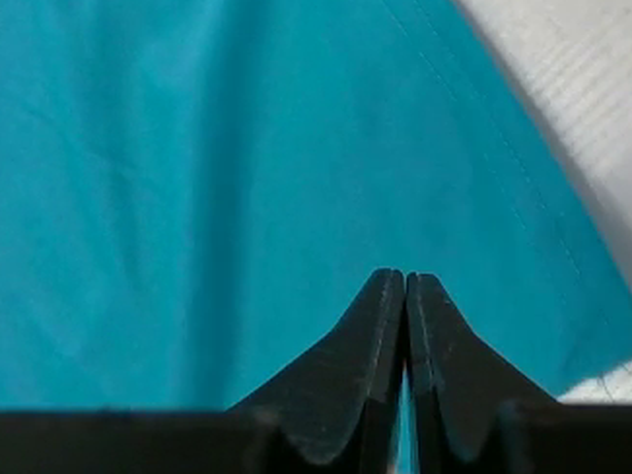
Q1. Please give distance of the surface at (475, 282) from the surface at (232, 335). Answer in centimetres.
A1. 9.1

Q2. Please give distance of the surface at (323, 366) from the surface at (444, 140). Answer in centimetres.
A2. 14.6

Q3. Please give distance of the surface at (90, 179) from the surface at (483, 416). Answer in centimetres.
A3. 24.1

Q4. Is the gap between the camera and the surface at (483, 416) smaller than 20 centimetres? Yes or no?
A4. yes

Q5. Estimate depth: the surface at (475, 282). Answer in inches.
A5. 9.2

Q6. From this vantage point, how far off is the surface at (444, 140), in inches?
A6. 9.1

